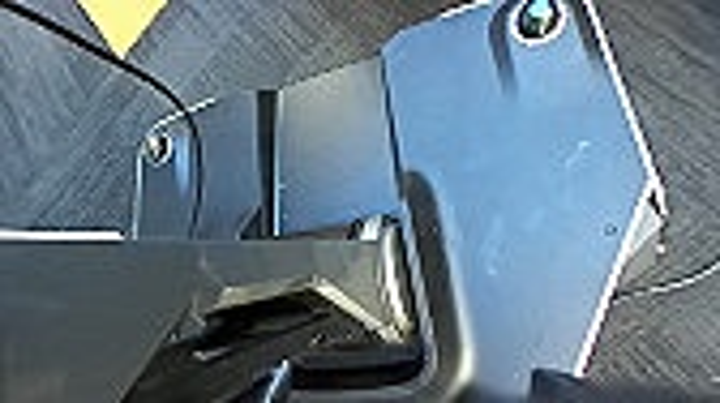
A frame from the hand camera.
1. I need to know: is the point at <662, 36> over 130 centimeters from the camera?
no
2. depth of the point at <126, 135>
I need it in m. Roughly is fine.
0.98 meters.
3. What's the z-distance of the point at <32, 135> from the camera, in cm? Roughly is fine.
It's 113 centimeters away.
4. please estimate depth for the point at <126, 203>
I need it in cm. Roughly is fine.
The depth is 96 centimeters.
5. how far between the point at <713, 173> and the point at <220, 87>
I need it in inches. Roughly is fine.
They're about 36 inches apart.
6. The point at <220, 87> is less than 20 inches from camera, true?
no
